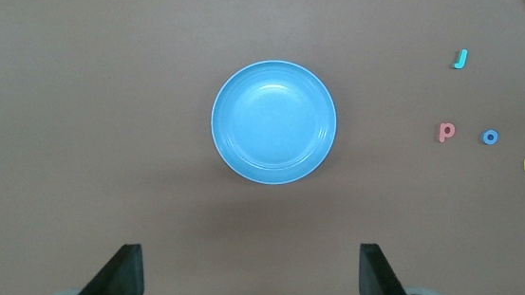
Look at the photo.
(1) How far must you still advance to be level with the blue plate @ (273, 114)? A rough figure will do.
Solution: It's 17 inches.
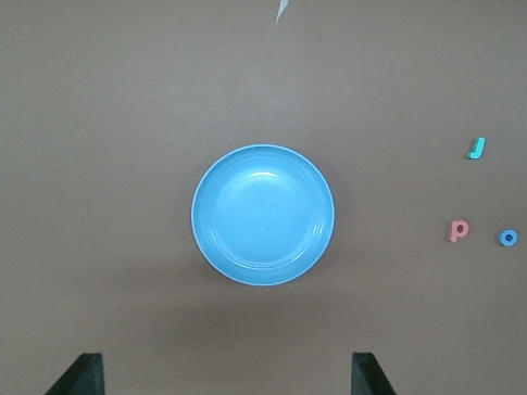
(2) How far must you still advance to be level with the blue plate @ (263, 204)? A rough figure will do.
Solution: It's 17 inches.
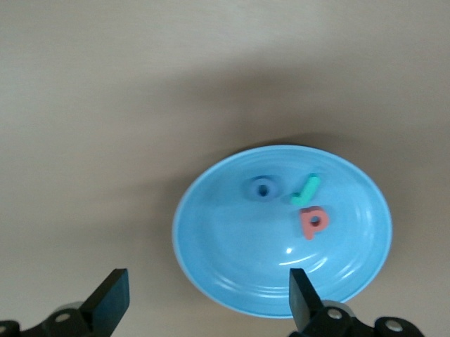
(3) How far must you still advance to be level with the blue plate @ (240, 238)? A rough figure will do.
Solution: It's 4 inches.
